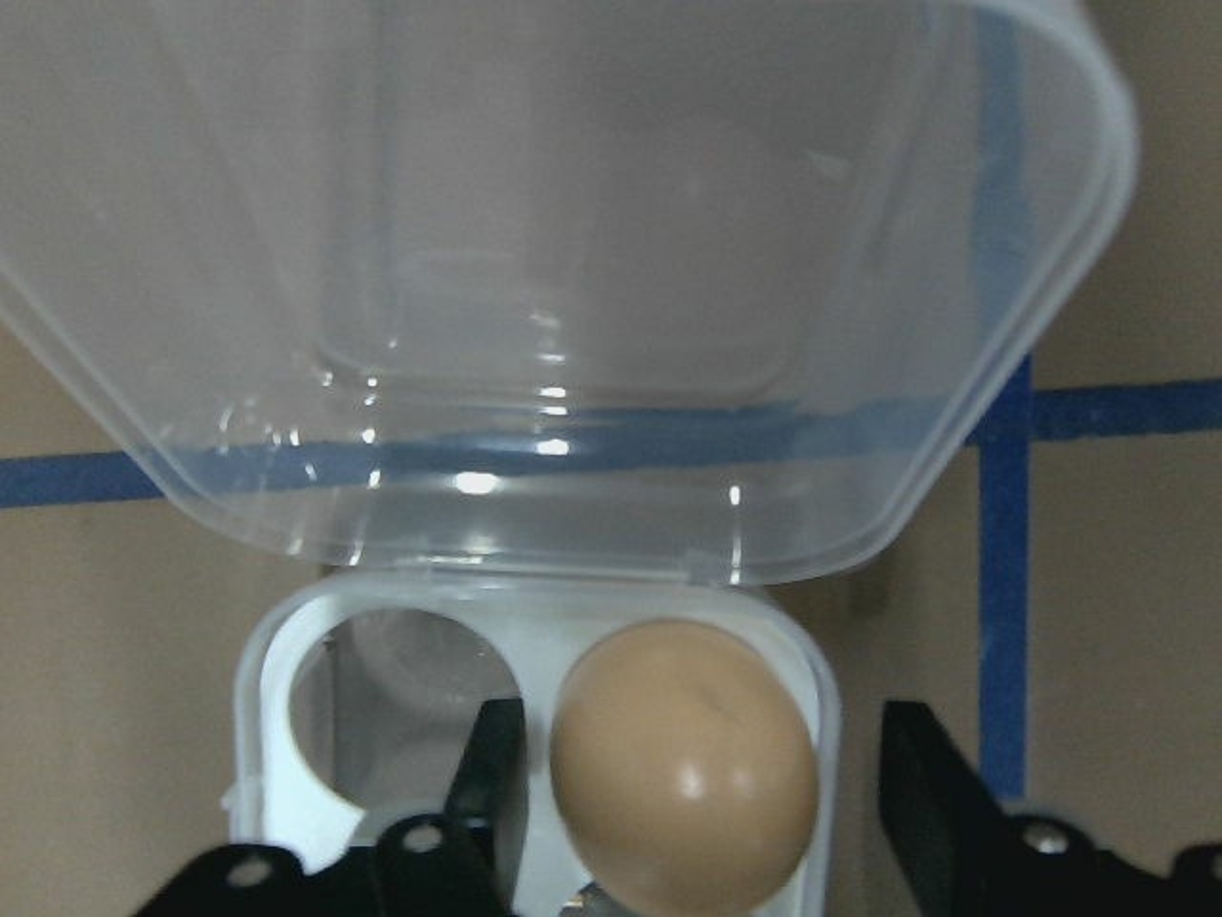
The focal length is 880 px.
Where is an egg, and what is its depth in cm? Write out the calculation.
Location: (684, 768)
Edges: (550, 768), (816, 768)
Span in pixels = 816 − 550 = 266 px
Actual span ≈ 4.1 cm
Depth = focal length × actual span ÷ span in pixels = 880 × 4.1 ÷ 266 = 13.6 cm
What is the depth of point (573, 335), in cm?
17.1
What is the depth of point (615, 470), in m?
0.18
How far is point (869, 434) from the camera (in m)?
0.17
